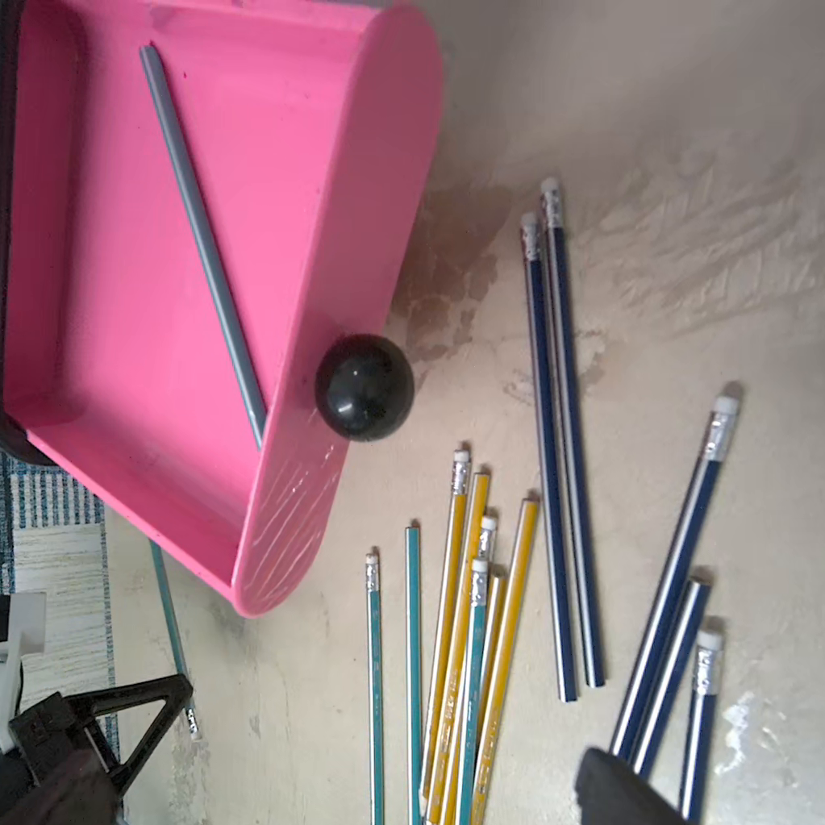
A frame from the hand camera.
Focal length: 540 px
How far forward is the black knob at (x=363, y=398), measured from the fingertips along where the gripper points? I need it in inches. 3.6 inches
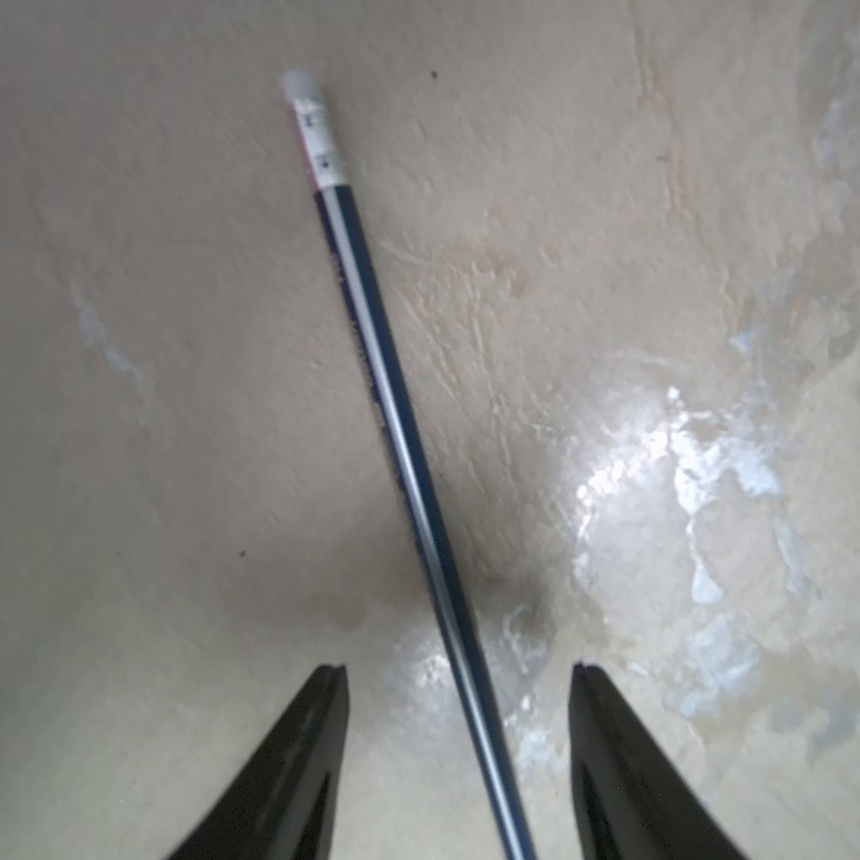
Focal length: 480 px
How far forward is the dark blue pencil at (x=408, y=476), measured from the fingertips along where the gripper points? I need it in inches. 0.7 inches
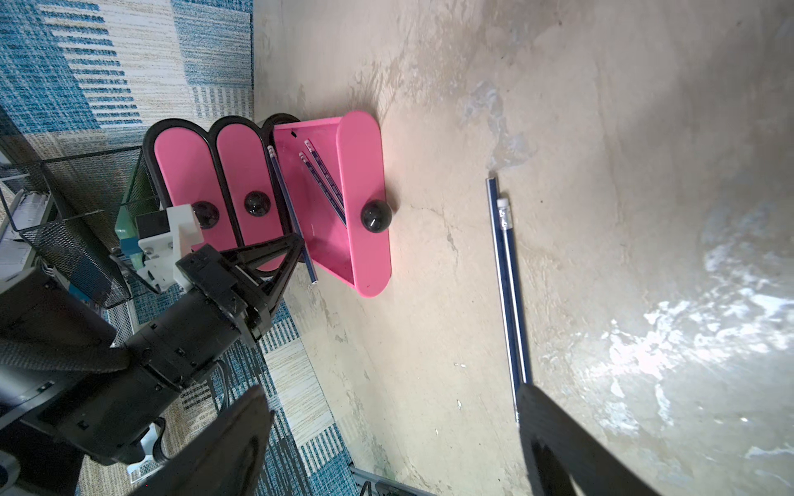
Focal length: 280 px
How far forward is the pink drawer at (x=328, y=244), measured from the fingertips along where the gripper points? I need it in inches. 12.2 inches
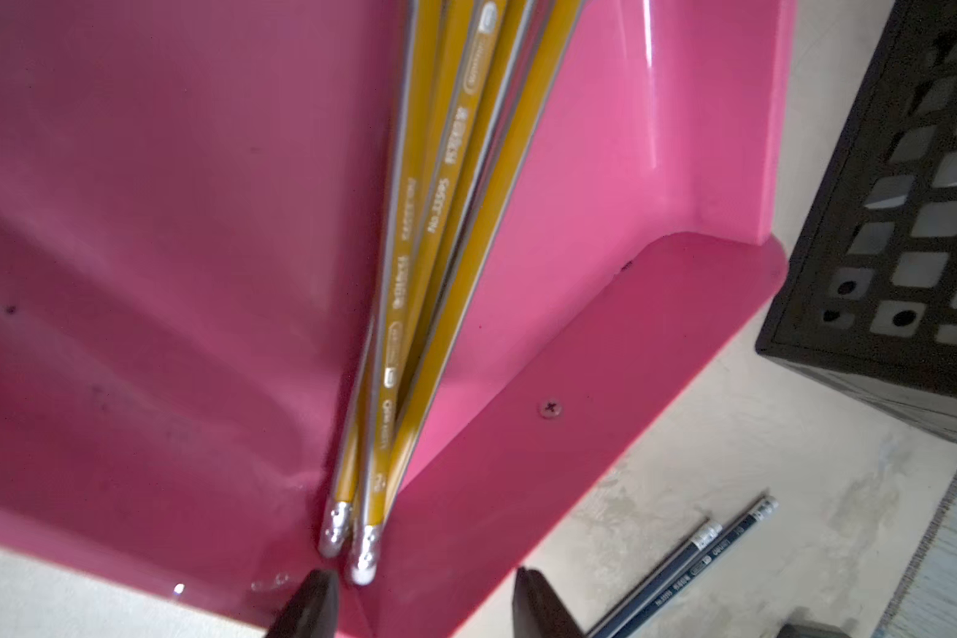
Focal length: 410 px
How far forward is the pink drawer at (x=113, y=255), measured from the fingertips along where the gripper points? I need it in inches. 1.2 inches
